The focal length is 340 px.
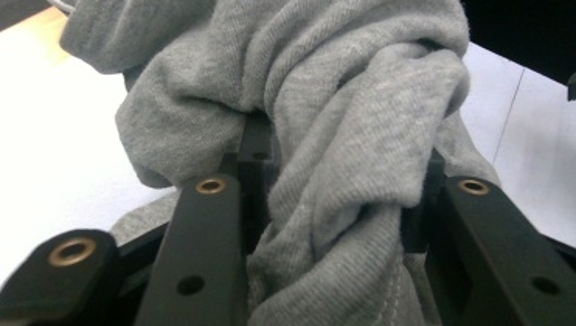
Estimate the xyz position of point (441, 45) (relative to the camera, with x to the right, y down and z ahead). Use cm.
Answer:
(4.1, -3.1, 8.8)

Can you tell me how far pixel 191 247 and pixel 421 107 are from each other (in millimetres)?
54

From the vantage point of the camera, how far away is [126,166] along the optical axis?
0.274 metres

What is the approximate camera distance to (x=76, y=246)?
6.5 cm

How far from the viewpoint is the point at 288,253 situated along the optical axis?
2.99 inches

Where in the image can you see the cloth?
(345,137)

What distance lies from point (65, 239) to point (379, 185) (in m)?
0.061

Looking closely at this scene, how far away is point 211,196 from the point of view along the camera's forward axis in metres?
0.075

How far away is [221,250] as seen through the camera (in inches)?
2.41

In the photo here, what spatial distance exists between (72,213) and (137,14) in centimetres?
19.7

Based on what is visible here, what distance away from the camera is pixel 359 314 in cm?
6.6

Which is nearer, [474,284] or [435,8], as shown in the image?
[474,284]

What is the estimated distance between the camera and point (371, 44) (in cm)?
8.2

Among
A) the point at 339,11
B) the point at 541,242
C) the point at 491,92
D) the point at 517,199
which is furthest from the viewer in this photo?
the point at 491,92

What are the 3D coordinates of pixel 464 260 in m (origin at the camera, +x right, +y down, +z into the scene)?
(0.035, 0.019, 0.065)

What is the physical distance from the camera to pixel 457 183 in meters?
0.079

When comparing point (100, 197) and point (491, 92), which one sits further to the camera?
point (491, 92)
